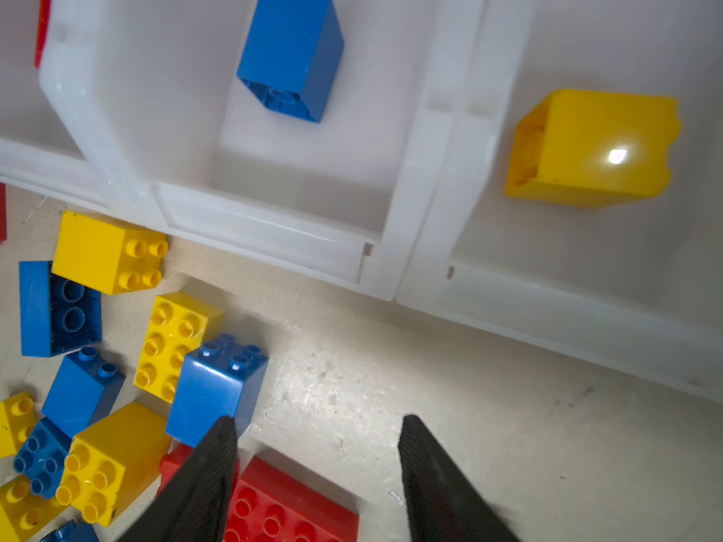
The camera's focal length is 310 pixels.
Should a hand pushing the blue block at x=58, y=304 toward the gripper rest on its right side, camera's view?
no

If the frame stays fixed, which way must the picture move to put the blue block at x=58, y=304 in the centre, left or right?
right

